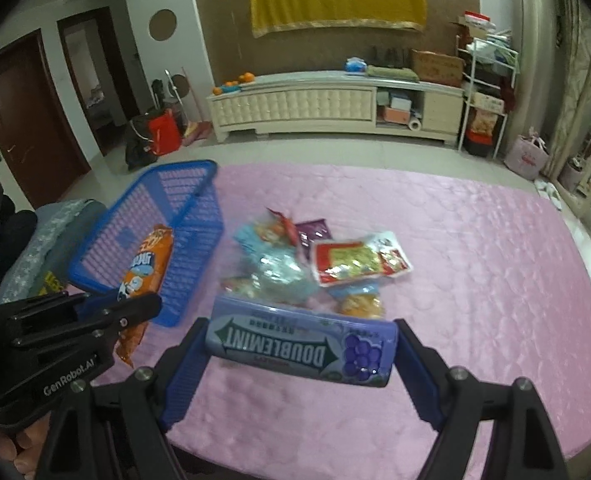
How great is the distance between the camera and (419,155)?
4.554 ft

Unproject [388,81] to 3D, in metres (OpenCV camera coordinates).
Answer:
(0.556, -0.973, 1.262)

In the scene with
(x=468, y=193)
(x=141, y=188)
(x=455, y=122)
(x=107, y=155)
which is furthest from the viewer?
(x=107, y=155)

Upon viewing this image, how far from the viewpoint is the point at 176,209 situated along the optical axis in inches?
18.73

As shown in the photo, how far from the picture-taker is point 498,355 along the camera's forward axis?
23.3 centimetres

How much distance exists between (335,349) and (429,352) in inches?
1.45

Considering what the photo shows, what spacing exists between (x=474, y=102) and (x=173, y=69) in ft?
7.460

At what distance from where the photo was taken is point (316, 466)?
191 mm

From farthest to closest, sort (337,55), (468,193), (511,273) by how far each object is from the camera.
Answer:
(337,55)
(468,193)
(511,273)

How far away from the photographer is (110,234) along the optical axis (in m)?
0.350

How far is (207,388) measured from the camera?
266mm

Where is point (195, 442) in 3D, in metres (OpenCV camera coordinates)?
(-0.122, 0.239, 0.216)

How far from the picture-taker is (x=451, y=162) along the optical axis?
1.320 meters

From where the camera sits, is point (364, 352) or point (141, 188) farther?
point (141, 188)

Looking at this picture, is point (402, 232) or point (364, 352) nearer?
point (364, 352)

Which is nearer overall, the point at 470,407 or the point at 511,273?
the point at 470,407

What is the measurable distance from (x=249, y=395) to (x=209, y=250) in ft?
0.788

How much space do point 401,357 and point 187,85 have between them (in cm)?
236.6

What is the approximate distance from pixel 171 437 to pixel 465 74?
1992 mm

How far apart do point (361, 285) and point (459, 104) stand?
5.292 ft

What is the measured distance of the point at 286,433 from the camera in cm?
22.3

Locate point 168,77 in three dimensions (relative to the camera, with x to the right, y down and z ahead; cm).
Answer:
(-110.1, -142.3, 168.0)

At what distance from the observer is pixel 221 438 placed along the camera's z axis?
22.2 cm
